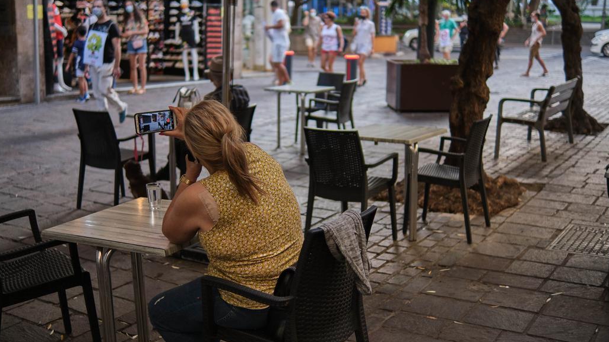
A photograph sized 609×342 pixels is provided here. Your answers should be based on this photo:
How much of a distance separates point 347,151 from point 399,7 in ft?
34.5

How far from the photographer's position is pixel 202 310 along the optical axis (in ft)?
10.1

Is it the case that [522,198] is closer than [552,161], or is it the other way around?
[522,198]

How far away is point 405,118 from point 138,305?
9.07 m

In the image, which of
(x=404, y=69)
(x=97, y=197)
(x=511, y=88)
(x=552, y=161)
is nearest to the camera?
(x=97, y=197)

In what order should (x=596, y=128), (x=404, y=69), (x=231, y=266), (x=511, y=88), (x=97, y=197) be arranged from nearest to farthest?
(x=231, y=266) < (x=97, y=197) < (x=596, y=128) < (x=404, y=69) < (x=511, y=88)

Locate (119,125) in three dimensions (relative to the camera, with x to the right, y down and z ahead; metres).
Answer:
(-2.79, -0.68, 11.41)

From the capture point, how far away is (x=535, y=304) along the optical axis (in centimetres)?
459

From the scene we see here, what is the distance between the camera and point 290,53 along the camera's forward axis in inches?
701

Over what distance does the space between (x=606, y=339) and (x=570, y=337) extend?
7.4 inches

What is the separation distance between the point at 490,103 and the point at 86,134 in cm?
945

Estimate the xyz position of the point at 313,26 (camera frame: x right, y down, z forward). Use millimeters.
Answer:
(309, -5197, 27217)

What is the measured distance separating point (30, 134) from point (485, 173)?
21.0 ft

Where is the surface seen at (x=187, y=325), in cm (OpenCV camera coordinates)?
(-48, 63, 312)

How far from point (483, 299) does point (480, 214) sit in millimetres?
2042

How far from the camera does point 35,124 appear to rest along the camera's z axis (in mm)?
11454

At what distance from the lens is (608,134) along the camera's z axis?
35.6 feet

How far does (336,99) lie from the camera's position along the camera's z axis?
10.5m

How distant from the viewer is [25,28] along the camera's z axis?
1343cm

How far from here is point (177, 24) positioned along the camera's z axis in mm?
18602

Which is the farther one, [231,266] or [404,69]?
[404,69]

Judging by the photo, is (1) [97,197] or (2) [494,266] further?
(1) [97,197]

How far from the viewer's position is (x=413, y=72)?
13.2m
